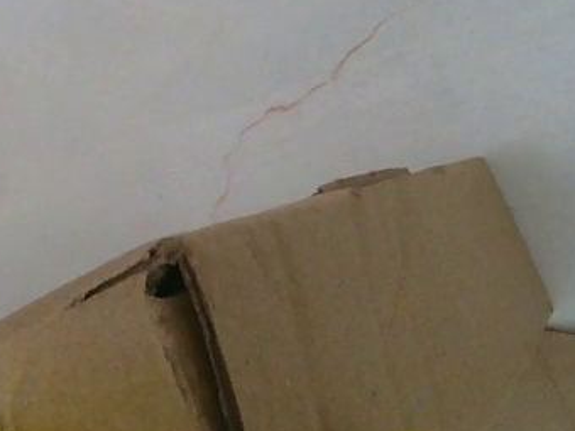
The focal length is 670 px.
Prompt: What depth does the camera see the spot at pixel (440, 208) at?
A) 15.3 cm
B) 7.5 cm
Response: A)

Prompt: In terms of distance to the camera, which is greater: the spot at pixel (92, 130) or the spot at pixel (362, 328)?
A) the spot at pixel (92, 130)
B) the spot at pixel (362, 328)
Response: A)

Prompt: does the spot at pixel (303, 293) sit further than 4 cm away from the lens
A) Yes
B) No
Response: A)

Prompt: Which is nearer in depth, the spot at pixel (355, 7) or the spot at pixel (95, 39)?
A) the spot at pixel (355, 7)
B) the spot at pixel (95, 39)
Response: A)

